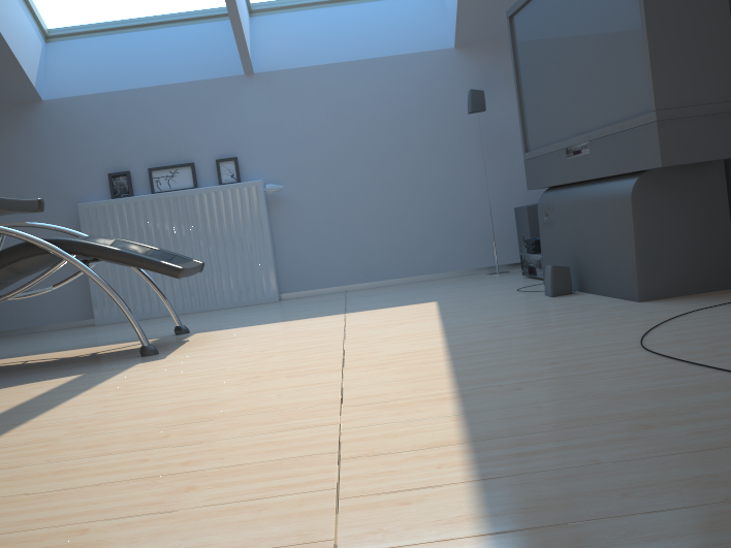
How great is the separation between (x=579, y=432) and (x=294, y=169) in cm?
456

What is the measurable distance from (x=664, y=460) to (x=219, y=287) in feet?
15.5

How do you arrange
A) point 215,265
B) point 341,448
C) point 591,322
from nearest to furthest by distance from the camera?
point 341,448 < point 591,322 < point 215,265

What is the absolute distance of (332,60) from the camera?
602cm

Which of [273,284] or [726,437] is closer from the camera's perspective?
[726,437]

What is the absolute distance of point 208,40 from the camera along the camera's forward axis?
242 inches

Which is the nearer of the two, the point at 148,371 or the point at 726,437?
the point at 726,437

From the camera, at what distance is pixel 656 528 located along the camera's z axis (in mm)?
1160

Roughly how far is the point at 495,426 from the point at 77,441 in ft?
3.43

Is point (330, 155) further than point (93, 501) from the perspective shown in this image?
Yes

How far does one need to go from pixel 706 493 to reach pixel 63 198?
5.42m

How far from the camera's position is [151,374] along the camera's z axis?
327 cm

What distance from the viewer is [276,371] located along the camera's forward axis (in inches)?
116

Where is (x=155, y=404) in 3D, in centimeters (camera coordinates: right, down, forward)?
(-60, 37, 262)

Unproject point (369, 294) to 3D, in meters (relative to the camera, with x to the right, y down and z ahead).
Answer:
(0.02, 0.13, 5.58)

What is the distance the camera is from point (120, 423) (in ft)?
7.81

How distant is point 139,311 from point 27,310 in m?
0.78

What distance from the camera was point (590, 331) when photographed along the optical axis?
290 cm

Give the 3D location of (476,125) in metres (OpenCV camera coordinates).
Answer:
(0.73, -0.98, 6.05)

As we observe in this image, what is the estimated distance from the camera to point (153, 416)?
2424 mm

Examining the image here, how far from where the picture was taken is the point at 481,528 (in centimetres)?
124

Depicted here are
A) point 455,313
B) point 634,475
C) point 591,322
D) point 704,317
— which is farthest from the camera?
point 455,313

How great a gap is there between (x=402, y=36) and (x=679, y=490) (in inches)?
203
